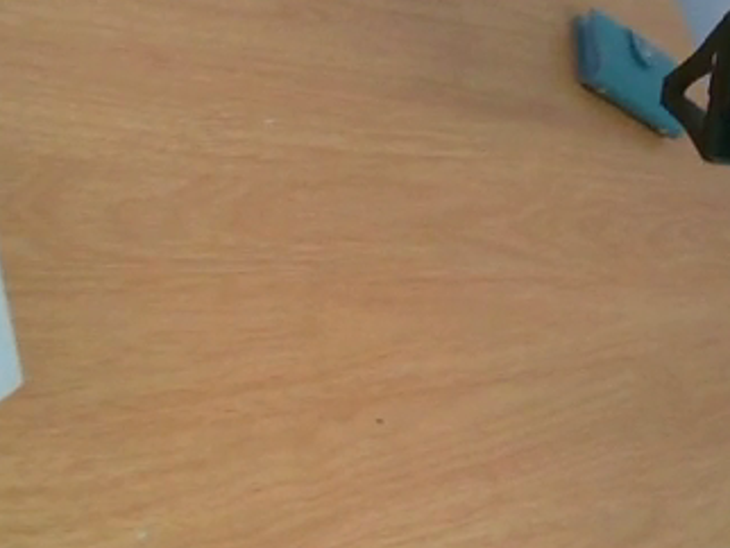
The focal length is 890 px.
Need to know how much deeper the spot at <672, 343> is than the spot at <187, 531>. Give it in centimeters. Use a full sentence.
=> The difference in camera distance, the spot at <672, 343> minus the spot at <187, 531>, is 27.7 cm.
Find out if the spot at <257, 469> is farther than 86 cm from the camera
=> no
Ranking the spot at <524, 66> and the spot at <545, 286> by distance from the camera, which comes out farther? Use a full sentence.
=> Of the two, the spot at <524, 66> and the spot at <545, 286>, the farther is the spot at <524, 66>.
